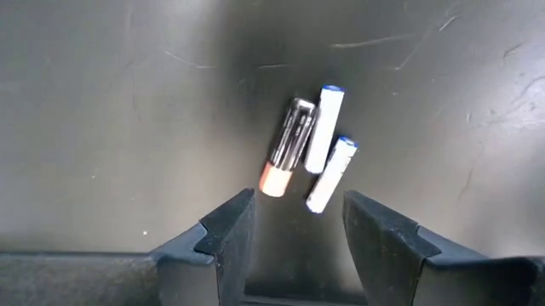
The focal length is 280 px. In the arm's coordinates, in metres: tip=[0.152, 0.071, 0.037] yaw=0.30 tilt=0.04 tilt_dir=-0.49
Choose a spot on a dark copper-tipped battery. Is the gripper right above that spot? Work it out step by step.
Dark copper-tipped battery: at (301, 114)
Where the gripper would land: (293, 171)
Error right in the picture ≈ 0.003 m
Error up in the picture ≈ 0.028 m
Picture right, in the arm's axes = (cos(yaw), sin(yaw)) = (cos(0.30), sin(0.30)) = (0.955, 0.296)
Picture up, in the arm's axes = (-sin(yaw), cos(yaw)) = (-0.296, 0.955)
Move = error right × picture right + error up × picture up = 0.003 × (0.955, 0.296) + 0.028 × (-0.296, 0.955) = (-0.005, 0.028) m
Goal = tip + move = (0.152, 0.071) + (-0.005, 0.028) = (0.147, 0.099) m
Distance to move = √((-0.005)² + 0.028²) = 0.028 m
Lined up (within 0.02 m)? 0.028 ≥ 0.02, so no
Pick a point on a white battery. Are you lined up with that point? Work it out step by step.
White battery: at (345, 149)
Where the gripper would land: (293, 171)
Error right in the picture ≈ 0.025 m
Error up in the picture ≈ 0.011 m
Picture right, in the arm's axes = (cos(yaw), sin(yaw)) = (cos(0.30), sin(0.30)) = (0.955, 0.296)
Picture up, in the arm's axes = (-sin(yaw), cos(yaw)) = (-0.296, 0.955)
Move = error right × picture right + error up × picture up = 0.025 × (0.955, 0.296) + 0.011 × (-0.296, 0.955) = (0.021, 0.018) m
Goal = tip + move = (0.152, 0.071) + (0.021, 0.018) = (0.173, 0.089) m
Distance to move = √(0.021² + 0.018²) = 0.028 m
Lined up (within 0.02 m)? 0.028 ≥ 0.02, so no
